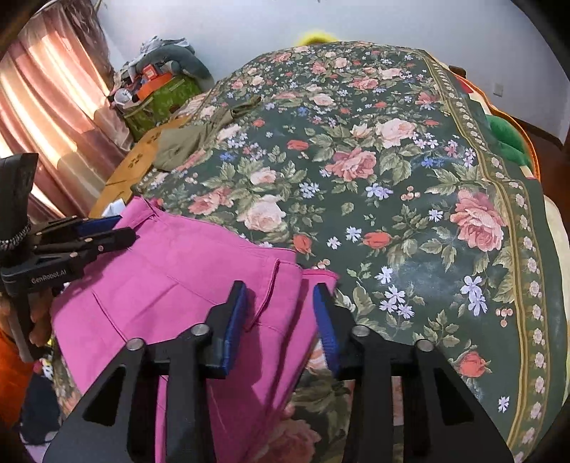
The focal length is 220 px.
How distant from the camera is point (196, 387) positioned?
50 millimetres

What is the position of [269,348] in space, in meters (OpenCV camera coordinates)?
(-0.005, 0.058, 0.104)

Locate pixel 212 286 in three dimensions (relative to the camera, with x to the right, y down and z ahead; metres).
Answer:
(-0.041, 0.031, 0.129)

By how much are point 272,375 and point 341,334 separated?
0.046 metres

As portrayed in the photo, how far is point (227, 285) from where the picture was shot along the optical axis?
0.422ft

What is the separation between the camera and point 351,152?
258 millimetres

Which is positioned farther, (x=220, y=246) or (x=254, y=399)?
(x=220, y=246)

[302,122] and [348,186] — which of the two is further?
[302,122]

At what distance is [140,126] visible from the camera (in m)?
1.387

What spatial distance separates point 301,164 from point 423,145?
0.150 m

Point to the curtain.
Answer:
(53, 118)

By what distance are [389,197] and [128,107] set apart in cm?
188.2

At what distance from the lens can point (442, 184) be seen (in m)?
0.160

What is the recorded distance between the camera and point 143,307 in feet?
0.403

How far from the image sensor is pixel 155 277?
0.461 ft

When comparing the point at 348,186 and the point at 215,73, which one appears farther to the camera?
the point at 215,73

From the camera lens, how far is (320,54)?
488mm

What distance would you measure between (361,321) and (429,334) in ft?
0.151
